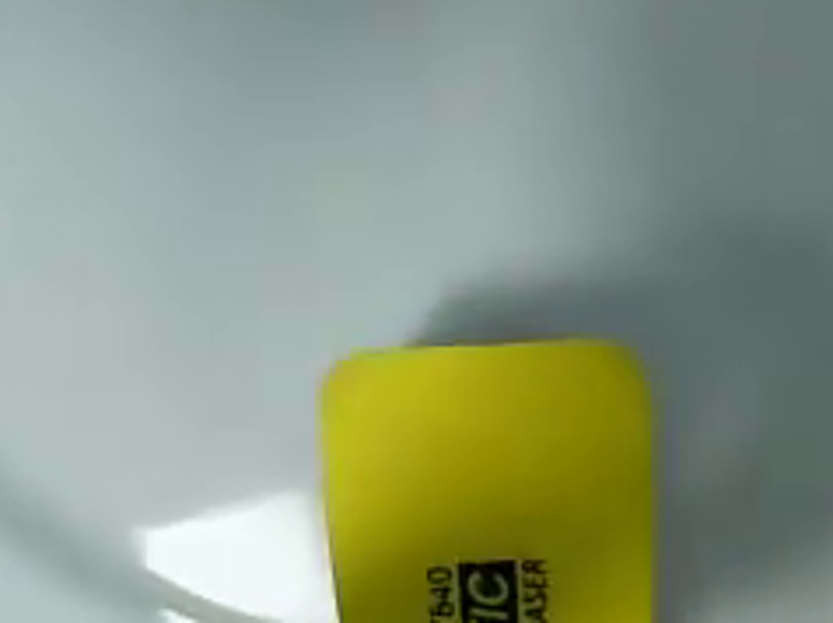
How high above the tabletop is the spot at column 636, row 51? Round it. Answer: 0.00 m
